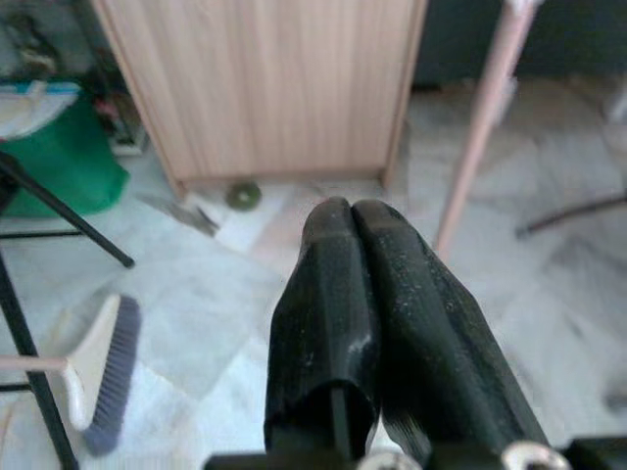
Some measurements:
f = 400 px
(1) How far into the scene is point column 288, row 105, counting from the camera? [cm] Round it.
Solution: 86 centimetres
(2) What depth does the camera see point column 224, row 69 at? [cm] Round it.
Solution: 78 centimetres
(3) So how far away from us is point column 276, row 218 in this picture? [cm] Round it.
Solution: 102 centimetres
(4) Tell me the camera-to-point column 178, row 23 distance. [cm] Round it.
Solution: 71 centimetres
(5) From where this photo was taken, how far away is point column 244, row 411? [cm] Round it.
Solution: 74 centimetres
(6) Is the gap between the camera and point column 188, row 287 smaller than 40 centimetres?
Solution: Nope
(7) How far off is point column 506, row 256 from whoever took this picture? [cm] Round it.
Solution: 94 centimetres
